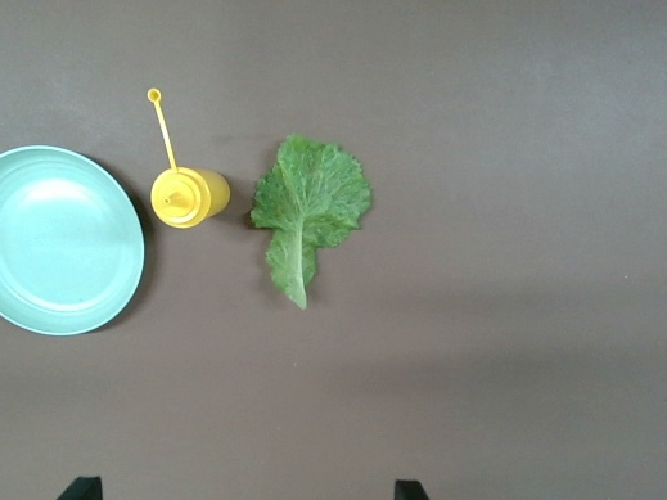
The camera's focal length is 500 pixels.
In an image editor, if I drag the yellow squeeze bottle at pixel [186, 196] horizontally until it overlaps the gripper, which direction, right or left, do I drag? right
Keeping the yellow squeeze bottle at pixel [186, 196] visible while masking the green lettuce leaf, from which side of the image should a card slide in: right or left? right
